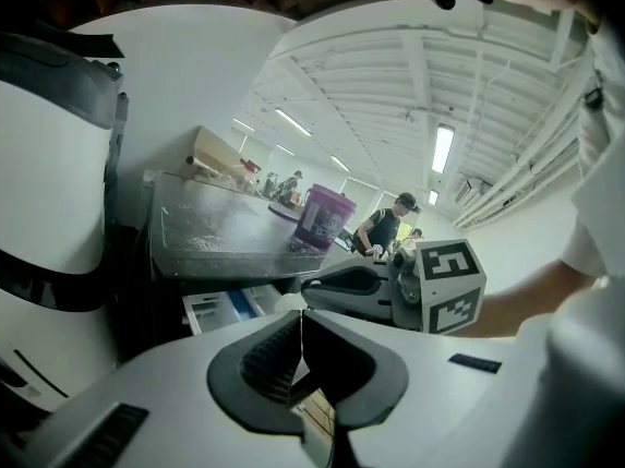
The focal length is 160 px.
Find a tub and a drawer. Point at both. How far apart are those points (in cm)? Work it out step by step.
Tub: pixel (323, 217), depth ≈ 47.5 cm
Drawer: pixel (224, 309), depth ≈ 21.0 cm
Gap in the image plane ≈ 23.1 cm
Depth gap = 47.5 − 21.0 = 26.5 cm
Distance = √(gap in the image plane² + depth gap²) = √(23.1² + 26.5²) = 35.2 cm
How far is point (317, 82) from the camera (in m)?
2.061
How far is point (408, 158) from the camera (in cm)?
308.0
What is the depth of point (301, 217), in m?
0.526
